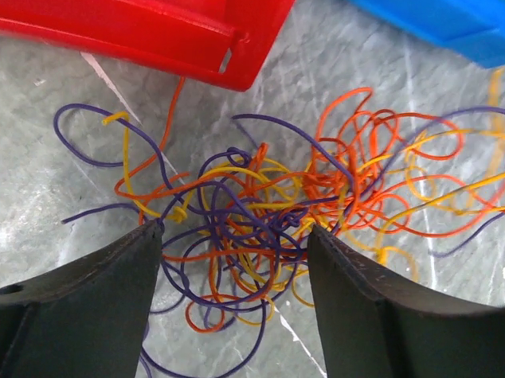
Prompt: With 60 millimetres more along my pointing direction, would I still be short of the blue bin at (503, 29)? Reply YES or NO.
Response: YES

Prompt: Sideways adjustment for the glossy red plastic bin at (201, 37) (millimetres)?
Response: 13 millimetres to the left

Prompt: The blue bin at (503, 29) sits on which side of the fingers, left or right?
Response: right

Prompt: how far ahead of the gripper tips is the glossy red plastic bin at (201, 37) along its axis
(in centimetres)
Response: 5.3 centimetres

